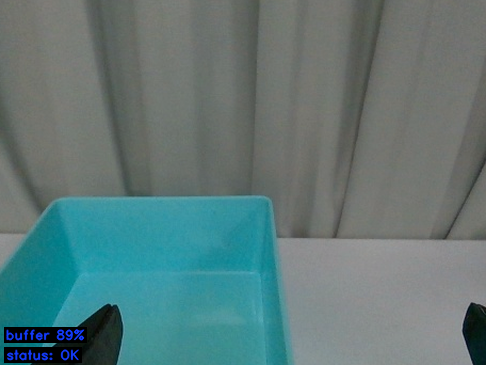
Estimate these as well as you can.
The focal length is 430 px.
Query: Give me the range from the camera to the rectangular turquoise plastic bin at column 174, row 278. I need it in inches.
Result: around 20.1 inches
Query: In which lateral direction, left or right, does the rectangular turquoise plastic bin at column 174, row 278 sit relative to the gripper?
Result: left
